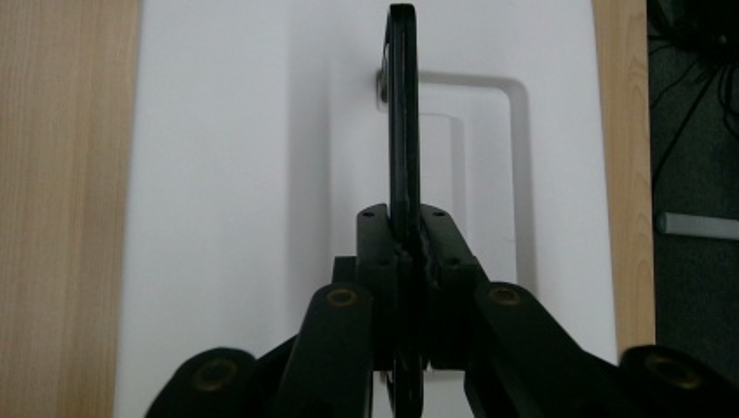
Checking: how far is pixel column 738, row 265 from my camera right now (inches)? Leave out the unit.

50.8

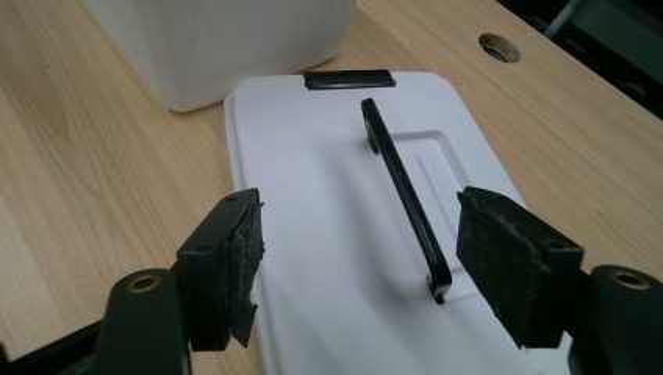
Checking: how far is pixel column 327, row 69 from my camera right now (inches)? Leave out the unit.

11.6

